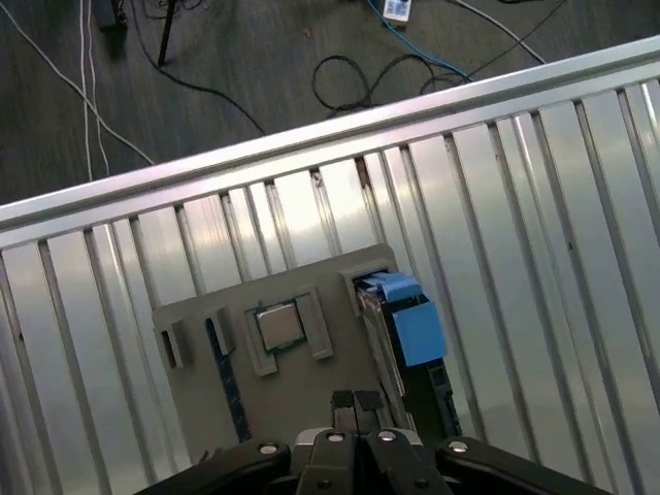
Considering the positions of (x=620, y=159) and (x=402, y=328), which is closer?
(x=402, y=328)

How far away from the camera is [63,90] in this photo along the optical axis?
3.891ft

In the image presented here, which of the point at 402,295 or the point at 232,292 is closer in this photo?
the point at 402,295

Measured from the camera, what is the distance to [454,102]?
0.353 m

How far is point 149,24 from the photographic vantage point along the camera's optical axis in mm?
1188

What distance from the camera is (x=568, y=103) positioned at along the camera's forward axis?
0.356 metres

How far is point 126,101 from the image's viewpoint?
1186mm

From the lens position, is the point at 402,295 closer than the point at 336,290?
Yes

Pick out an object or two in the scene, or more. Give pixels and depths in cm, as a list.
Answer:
- floor [341, 77]: 119.7 cm
- small square processor chip [279, 326]: 32.8 cm
- disk [403, 322]: 18.9 cm

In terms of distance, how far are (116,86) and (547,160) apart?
1229mm

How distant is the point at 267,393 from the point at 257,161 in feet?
0.648

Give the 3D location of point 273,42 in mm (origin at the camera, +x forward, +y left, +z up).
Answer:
(1194, 158, 615)

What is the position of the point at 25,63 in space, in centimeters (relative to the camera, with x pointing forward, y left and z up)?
(118.6, 88.5, 55.3)

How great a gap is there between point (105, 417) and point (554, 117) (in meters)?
0.465

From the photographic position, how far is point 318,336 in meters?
0.330

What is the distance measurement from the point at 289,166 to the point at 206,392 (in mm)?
200

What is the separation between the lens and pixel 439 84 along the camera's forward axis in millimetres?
1203

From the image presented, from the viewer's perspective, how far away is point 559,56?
3.987 ft
